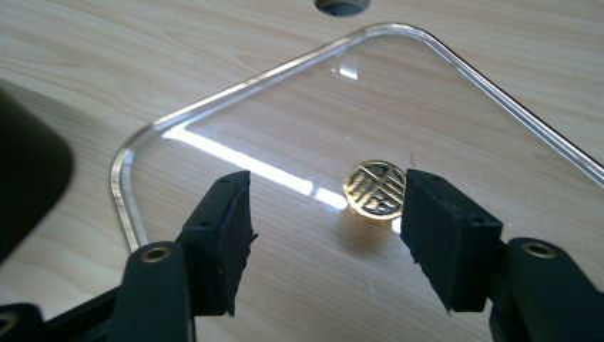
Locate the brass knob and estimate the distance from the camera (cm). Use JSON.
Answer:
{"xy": [373, 187], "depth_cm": 15.6}

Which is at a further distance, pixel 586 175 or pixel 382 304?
pixel 586 175

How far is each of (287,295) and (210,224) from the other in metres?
0.10

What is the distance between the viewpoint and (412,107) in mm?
212

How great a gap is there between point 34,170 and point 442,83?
26.4 centimetres

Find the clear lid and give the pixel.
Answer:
[442, 114]

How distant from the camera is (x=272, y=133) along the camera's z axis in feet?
0.68

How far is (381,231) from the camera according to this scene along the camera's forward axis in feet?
0.56

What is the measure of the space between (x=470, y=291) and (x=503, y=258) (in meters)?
0.01

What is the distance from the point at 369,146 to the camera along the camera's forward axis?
198 mm

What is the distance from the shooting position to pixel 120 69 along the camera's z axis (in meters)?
0.25

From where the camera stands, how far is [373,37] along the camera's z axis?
0.817 ft

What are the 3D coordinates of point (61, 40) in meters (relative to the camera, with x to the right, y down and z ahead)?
(-0.210, -0.115, 0.269)

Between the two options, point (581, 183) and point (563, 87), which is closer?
point (581, 183)

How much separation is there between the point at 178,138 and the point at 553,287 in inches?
8.06

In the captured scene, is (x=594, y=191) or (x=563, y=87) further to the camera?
(x=563, y=87)

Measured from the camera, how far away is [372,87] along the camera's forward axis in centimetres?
22.2

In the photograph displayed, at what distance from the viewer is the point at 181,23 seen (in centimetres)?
27.3

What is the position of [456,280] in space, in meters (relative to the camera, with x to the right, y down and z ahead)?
(0.036, 0.025, 0.071)
